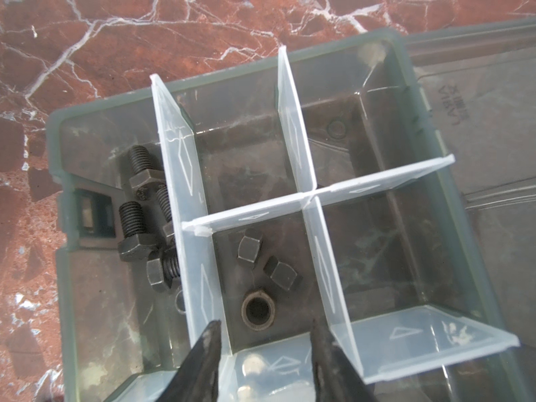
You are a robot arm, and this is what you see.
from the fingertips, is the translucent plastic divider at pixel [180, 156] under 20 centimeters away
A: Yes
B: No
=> A
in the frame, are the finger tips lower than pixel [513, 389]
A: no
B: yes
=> A
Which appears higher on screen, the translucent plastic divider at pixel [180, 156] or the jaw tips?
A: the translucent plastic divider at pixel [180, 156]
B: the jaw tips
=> A
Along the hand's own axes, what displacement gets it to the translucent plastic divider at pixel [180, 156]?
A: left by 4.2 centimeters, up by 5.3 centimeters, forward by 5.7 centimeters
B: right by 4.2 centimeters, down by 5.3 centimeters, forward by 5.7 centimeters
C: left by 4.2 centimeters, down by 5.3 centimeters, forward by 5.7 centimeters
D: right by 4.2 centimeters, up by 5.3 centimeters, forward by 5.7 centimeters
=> A
